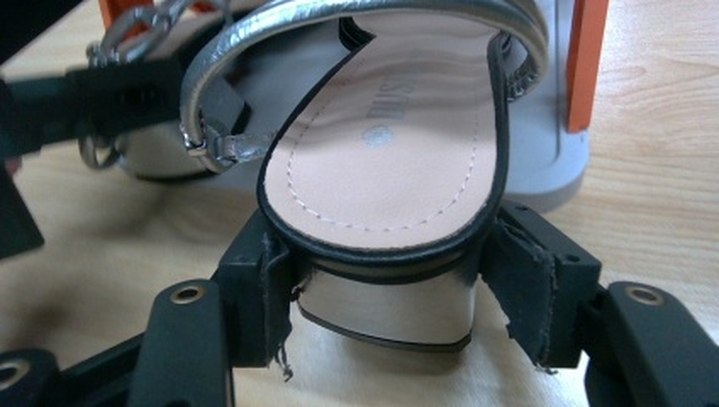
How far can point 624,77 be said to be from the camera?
0.522 feet

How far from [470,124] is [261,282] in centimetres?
5.7

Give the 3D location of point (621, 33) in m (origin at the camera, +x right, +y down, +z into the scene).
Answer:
(0.126, -0.081, 0.175)

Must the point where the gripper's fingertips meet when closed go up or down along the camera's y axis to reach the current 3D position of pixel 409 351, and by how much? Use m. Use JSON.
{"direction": "down", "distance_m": 0.040}

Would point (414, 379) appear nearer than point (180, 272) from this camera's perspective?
Yes

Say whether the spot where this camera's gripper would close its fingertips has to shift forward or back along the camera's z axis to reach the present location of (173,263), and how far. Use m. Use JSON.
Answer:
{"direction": "forward", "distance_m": 0.051}

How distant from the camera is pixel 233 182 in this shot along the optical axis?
0.181 metres

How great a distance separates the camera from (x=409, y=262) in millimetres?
66

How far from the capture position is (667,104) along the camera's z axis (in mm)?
145

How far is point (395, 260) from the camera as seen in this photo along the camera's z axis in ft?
0.217

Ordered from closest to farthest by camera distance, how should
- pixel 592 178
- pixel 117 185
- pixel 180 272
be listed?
pixel 592 178
pixel 180 272
pixel 117 185

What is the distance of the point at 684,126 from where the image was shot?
138 millimetres

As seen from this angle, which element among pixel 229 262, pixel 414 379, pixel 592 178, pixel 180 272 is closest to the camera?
pixel 229 262

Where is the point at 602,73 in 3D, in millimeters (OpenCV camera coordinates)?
(109, -57, 163)

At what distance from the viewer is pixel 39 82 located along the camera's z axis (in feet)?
0.377

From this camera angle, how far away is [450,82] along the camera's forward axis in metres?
0.095

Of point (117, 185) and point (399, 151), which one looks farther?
point (117, 185)

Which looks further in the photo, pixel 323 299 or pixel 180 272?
pixel 180 272

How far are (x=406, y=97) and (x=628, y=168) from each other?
9.6 cm

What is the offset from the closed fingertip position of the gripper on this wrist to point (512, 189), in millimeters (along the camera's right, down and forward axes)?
(45, -11, 17)

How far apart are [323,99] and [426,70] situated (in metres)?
0.029

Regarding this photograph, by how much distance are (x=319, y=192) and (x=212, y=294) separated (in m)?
0.029

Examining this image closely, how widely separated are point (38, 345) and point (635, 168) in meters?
0.249

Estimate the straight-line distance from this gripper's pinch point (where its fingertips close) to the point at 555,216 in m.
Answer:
0.064

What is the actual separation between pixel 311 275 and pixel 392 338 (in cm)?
2.7

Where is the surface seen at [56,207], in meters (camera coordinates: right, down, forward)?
(-0.173, 0.003, 0.210)

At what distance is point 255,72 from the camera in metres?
0.222
